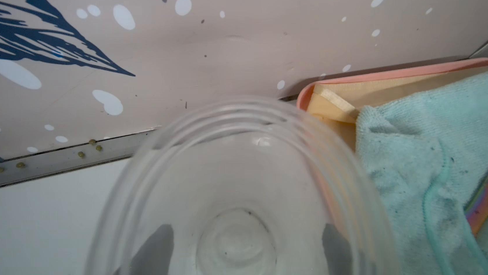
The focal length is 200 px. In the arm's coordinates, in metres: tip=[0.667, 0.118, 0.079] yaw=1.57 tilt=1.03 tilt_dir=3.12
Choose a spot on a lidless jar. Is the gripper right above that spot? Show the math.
Lidless jar: pixel (238, 206)
Where the gripper would land: (243, 242)
Gap right in the image ≈ -0.004 m
Gap up in the image ≈ 0.023 m
Image right, in the arm's axes = (cos(yaw), sin(yaw)) = (cos(1.57), sin(1.57)) = (0.001, 1.000)
Image up, in the arm's axes = (-sin(yaw), cos(yaw)) = (-1.000, 0.001)
Move = gap right × image right + gap up × image up = -0.004 × (0.001, 1.000) + 0.023 × (-1.000, 0.001) = (-0.023, -0.004) m
New position = tip + move = (0.667, 0.118) + (-0.023, -0.004) = (0.644, 0.114) m
Distance to move = √((-0.023)² + (-0.004)²) = 0.023 m
Lined up (within 0.02 m)? 0.023 ≥ 0.02, so no
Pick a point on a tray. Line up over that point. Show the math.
Tray: pixel (396, 74)
Where the gripper would land: (243, 242)
Gap right in the image ≈ 0.160 m
Gap up in the image ≈ 0.144 m
Image right, in the arm's axes = (cos(yaw), sin(yaw)) = (cos(1.57), sin(1.57)) = (0.001, 1.000)
Image up, in the arm's axes = (-sin(yaw), cos(yaw)) = (-1.000, 0.001)
Move = gap right × image right + gap up × image up = 0.160 × (0.001, 1.000) + 0.144 × (-1.000, 0.001) = (-0.144, 0.160) m
New position = tip + move = (0.667, 0.118) + (-0.144, 0.160) = (0.523, 0.278) m
Distance to move = √((-0.144)² + 0.160²) = 0.215 m
Lined up to begin with (within 0.02 m)? 0.215 ≥ 0.02, so no
